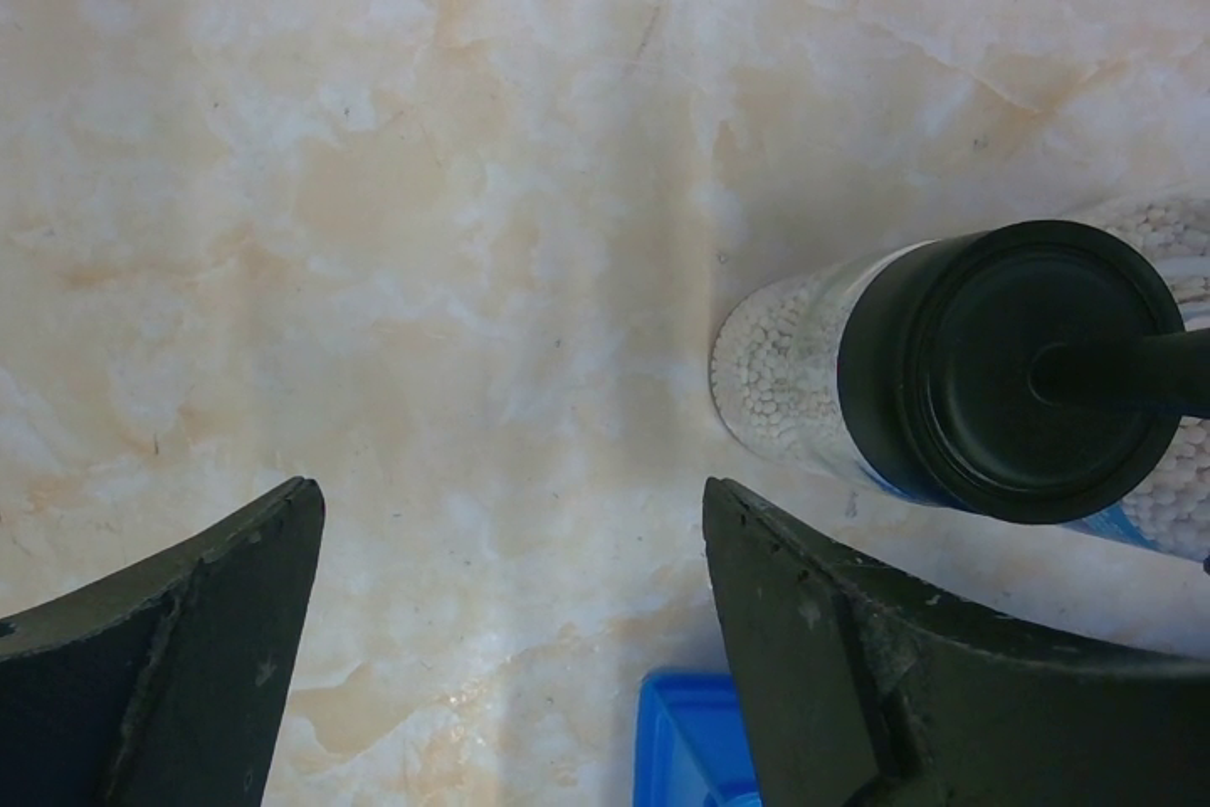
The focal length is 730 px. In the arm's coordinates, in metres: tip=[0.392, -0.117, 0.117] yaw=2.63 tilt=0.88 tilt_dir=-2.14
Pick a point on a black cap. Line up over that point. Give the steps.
Black cap: at (1004, 293)
Where the gripper would land: (488, 464)
Error right in the image ≈ 0.097 m
Error up in the image ≈ 0.042 m
Image right, in the arm's axes = (cos(yaw), sin(yaw)) = (cos(2.63), sin(2.63)) = (-0.872, 0.490)
Image up, in the arm's axes = (-sin(yaw), cos(yaw)) = (-0.490, -0.872)
Move = error right * image right + error up * image up = 0.097 * (-0.872, 0.490) + 0.042 * (-0.490, -0.872) = (-0.105, 0.011) m
New position = tip + move = (0.392, -0.117) + (-0.105, 0.011) = (0.287, -0.106) m
Length of the move = sqrt((-0.105)^2 + 0.011^2) = 0.106 m
Lined up before moving (within 0.02 m)? 0.106 >= 0.02, so no
